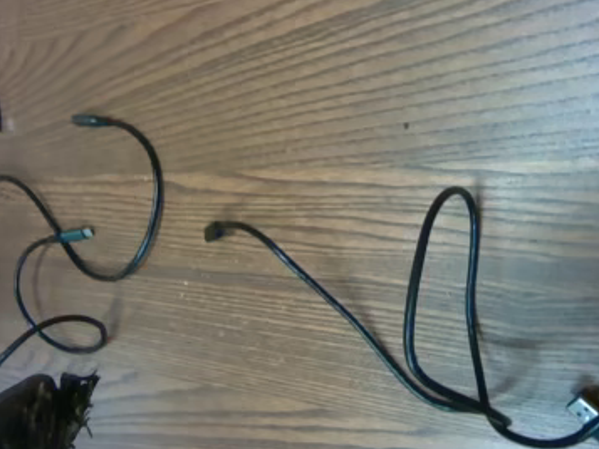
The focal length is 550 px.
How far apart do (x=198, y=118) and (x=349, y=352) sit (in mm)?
199

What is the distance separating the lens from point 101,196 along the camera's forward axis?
466 millimetres

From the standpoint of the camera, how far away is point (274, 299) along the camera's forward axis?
15.11 inches

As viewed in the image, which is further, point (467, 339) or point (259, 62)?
point (259, 62)

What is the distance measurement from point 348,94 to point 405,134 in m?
0.046

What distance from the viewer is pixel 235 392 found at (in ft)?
1.353

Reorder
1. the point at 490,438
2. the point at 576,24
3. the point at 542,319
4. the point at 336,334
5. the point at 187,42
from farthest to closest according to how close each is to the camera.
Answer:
the point at 187,42
the point at 336,334
the point at 490,438
the point at 542,319
the point at 576,24

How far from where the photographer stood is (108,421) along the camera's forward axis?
0.494 metres

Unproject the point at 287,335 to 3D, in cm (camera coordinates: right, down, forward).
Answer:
(-0.7, 7.7, 38.1)

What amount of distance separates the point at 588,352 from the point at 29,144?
1.578 ft

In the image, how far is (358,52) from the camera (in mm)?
330

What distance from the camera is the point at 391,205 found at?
12.96 inches

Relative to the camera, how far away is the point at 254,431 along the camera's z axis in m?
0.408

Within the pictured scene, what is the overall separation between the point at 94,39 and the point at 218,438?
0.333 metres

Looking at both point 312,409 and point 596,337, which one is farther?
point 312,409

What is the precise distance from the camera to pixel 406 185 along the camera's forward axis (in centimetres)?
32.2

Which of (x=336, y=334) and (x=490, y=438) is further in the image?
(x=336, y=334)

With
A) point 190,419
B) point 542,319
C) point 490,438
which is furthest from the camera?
point 190,419

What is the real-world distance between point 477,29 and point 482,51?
13mm

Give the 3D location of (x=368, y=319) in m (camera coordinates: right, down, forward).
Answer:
(0.045, 0.060, 0.346)

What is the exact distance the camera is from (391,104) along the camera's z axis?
0.322 m

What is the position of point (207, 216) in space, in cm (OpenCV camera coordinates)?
(-6.7, -0.6, 40.8)
